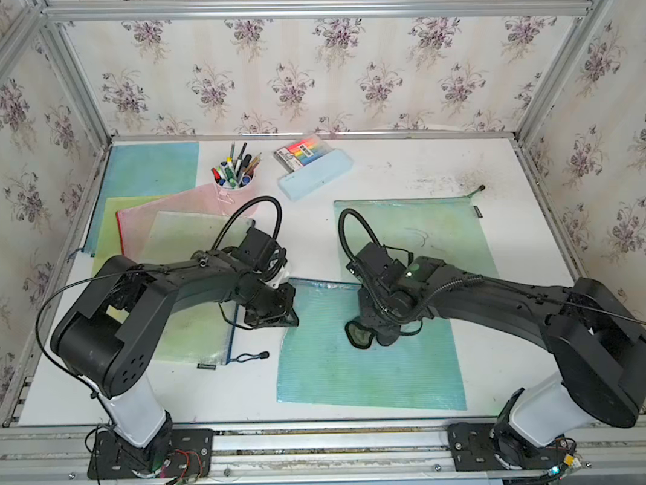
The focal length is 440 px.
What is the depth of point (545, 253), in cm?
101.8
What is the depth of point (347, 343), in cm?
87.0
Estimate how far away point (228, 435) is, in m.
0.777
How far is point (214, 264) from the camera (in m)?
0.662
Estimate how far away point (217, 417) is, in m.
0.785
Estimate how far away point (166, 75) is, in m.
1.127
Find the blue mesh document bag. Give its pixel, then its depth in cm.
(131, 170), 116.0 cm
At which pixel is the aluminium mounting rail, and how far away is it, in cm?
(631, 452), 76.2 cm
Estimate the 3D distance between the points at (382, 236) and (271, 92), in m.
0.480
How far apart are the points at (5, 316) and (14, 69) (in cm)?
47.9
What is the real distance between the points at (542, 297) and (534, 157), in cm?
86.1
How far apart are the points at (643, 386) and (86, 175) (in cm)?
120.2
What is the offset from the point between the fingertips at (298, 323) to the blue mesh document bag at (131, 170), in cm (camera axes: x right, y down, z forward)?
-44.2, -31.2, 26.9
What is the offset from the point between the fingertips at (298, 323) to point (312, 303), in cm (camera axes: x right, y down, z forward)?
2.7, -3.3, 2.5
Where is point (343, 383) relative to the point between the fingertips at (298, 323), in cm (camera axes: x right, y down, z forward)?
8.5, 9.4, -5.8
